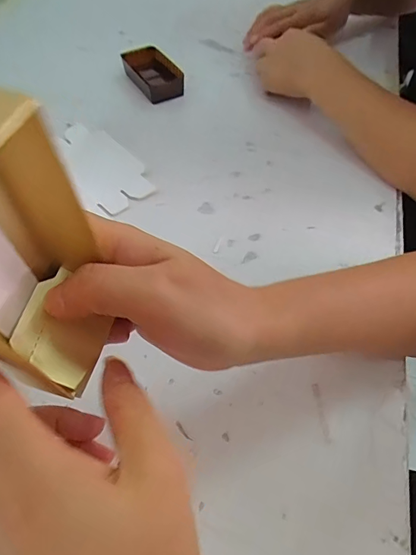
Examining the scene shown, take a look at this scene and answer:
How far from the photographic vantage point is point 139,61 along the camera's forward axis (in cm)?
55.6

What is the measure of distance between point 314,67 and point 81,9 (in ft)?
2.373

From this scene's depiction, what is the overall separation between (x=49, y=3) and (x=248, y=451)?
1.049 m

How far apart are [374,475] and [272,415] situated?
6.6 centimetres

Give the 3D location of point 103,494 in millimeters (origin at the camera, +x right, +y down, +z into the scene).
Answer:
(-32, 66, 123)

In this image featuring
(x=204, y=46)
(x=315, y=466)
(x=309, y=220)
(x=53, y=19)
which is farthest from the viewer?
(x=53, y=19)

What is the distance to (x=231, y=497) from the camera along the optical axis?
0.765ft

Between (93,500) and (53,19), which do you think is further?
(53,19)

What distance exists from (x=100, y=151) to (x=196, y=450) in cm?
32.0

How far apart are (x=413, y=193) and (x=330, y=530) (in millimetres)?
297

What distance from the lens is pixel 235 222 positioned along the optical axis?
1.208 feet

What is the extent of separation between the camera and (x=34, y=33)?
94.3cm

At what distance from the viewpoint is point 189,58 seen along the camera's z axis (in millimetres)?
580

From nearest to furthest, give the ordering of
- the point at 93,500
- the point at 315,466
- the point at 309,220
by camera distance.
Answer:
the point at 93,500, the point at 315,466, the point at 309,220

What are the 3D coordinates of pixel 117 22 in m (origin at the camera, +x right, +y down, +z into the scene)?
(-0.202, -0.568, 0.896)

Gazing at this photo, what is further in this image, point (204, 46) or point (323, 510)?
point (204, 46)

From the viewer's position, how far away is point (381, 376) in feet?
0.891

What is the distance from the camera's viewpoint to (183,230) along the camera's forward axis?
14.30 inches

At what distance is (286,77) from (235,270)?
26.4cm

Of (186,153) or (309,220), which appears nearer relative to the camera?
(309,220)

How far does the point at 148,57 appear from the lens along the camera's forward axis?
55.0 cm

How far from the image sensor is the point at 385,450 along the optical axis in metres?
0.244

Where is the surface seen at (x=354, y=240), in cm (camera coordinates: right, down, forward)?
(12.7, -3.2, 34.9)
